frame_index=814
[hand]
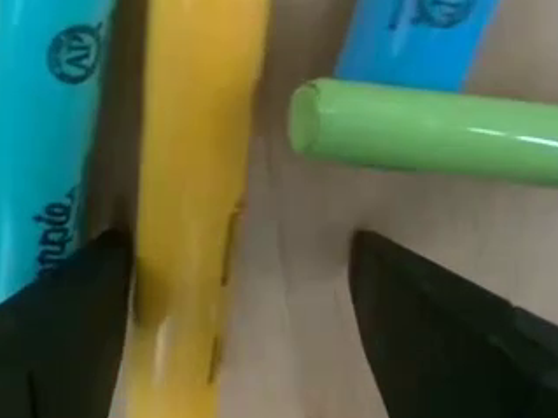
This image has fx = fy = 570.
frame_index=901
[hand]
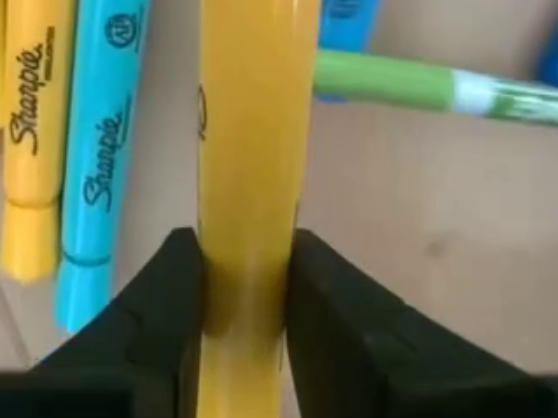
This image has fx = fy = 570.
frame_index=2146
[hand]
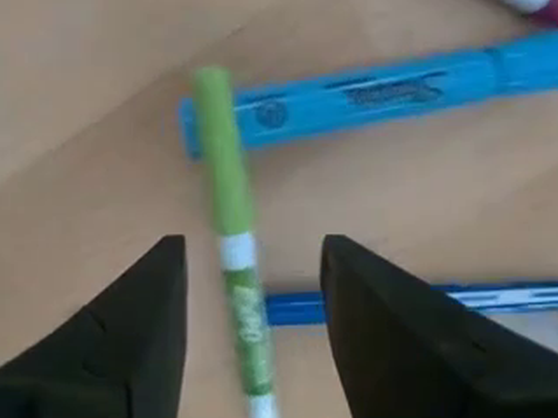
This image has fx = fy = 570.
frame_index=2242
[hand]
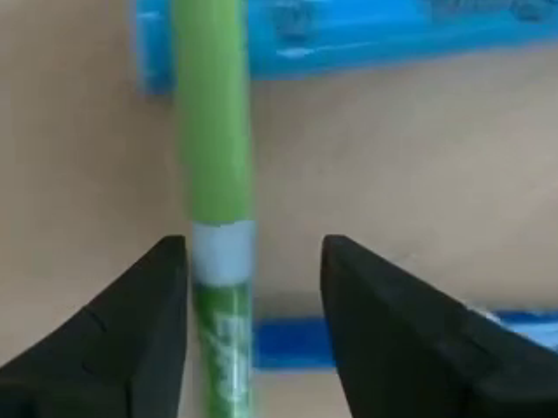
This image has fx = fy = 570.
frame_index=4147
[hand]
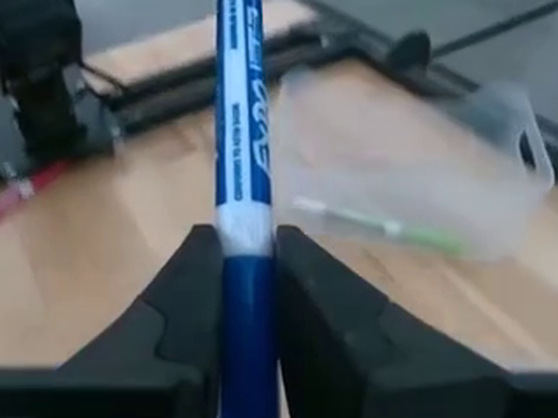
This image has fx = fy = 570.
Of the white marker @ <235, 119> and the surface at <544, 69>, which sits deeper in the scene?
surface at <544, 69>

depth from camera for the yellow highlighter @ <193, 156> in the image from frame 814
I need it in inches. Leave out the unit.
3.1

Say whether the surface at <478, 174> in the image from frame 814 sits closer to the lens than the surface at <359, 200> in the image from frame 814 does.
yes

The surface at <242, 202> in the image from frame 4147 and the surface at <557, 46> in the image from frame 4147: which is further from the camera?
surface at <557, 46> in the image from frame 4147

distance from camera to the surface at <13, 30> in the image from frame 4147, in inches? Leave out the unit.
16.9

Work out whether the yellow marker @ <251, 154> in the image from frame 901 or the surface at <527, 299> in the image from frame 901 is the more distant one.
surface at <527, 299> in the image from frame 901

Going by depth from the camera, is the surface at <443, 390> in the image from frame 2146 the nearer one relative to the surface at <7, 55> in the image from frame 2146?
yes

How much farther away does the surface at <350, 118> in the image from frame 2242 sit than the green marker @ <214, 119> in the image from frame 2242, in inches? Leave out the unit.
1.3

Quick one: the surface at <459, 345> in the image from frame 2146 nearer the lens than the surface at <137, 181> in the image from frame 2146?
yes

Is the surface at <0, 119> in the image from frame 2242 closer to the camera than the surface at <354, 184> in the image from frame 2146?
yes

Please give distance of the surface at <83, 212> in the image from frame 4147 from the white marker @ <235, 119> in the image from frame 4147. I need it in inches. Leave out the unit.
16.6

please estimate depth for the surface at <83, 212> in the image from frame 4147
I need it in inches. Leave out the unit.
19.6

